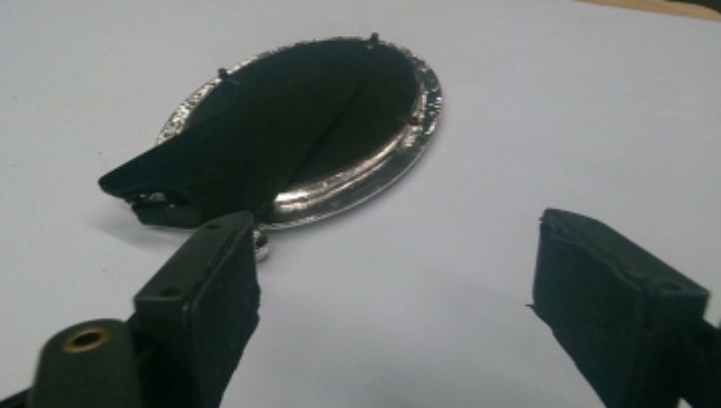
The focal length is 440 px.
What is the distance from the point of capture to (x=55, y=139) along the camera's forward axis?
8.35 inches

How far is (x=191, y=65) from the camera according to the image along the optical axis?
26.8 cm

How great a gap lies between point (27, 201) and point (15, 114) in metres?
0.075

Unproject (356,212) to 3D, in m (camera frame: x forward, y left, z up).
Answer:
(0.185, 0.002, -0.003)

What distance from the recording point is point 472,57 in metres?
0.291

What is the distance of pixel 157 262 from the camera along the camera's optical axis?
0.162m

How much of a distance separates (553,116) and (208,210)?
18.9cm

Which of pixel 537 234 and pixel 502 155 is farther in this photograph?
pixel 502 155

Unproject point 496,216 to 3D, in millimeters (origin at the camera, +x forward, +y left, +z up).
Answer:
(187, -58, -5)

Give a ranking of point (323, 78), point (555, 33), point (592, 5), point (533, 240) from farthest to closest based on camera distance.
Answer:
point (592, 5), point (555, 33), point (323, 78), point (533, 240)

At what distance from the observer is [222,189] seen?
18.2cm

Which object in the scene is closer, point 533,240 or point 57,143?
point 533,240

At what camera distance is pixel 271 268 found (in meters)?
0.162

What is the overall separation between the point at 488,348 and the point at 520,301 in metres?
0.024

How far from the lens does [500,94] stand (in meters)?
0.259

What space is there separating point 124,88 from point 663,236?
278mm

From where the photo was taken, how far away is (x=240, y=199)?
18.0 cm

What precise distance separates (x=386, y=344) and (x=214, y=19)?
272 millimetres

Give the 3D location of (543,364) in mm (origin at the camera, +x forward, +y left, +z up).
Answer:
(140, -59, -51)

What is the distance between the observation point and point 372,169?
0.199 metres

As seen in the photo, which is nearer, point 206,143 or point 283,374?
point 283,374

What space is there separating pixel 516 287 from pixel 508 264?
0.40 inches

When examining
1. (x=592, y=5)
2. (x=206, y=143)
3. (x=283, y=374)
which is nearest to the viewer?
(x=283, y=374)
